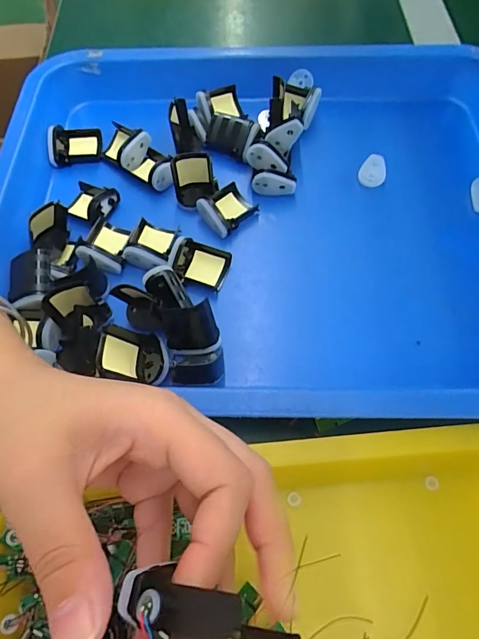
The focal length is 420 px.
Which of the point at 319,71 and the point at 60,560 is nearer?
the point at 60,560

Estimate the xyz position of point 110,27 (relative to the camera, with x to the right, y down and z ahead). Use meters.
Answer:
(-0.177, -0.401, 0.574)

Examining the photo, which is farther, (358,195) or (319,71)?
(319,71)

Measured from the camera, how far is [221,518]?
12.6cm

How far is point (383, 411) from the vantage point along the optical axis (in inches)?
9.48

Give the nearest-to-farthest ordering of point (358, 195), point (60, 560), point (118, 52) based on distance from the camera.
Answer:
point (60, 560) < point (358, 195) < point (118, 52)

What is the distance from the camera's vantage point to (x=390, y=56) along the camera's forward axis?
37.6 cm

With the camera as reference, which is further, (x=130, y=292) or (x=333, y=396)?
(x=130, y=292)

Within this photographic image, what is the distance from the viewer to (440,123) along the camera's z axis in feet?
1.291

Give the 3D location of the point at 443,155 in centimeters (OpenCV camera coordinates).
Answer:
(18.2, -14.7, 37.4)

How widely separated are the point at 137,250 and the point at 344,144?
21.0 centimetres

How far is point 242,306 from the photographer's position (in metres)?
0.315

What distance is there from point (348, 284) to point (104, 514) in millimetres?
228

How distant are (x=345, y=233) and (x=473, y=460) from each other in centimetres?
18.5

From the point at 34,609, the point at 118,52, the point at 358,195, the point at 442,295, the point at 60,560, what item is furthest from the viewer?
the point at 118,52

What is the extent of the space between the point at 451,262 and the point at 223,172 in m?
0.206

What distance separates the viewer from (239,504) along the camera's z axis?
0.423 feet

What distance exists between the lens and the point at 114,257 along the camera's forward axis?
0.317 meters

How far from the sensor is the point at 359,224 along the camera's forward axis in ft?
1.115

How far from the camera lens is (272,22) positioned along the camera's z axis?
0.479m

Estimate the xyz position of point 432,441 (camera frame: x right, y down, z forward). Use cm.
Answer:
(11.2, 7.0, 24.2)

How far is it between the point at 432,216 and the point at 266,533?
11.75 inches

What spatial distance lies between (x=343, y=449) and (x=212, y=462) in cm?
12.9
